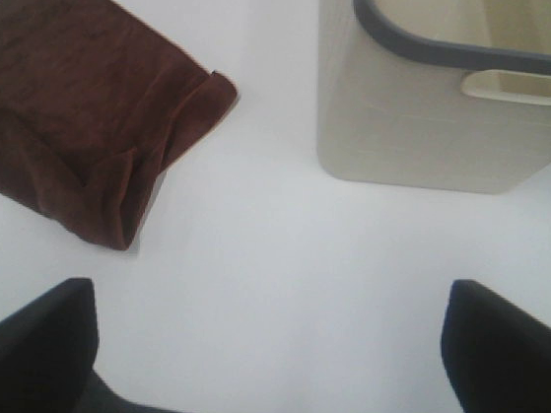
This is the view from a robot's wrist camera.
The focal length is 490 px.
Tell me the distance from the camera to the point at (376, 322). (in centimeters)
Close to 44.4 cm.
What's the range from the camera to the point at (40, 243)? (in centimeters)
Its depth is about 43.8 cm.
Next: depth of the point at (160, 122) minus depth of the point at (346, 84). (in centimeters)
The point at (160, 122) is 12.9 cm farther back.
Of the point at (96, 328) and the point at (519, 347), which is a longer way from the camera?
My answer is the point at (96, 328).
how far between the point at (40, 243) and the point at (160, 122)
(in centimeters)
15.7 cm or so.
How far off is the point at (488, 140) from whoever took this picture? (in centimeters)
About 40.5 cm from the camera.
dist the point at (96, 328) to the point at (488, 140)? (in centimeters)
The distance is about 36.6 cm.
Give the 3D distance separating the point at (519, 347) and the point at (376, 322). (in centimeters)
Straight line: 36.4 cm.
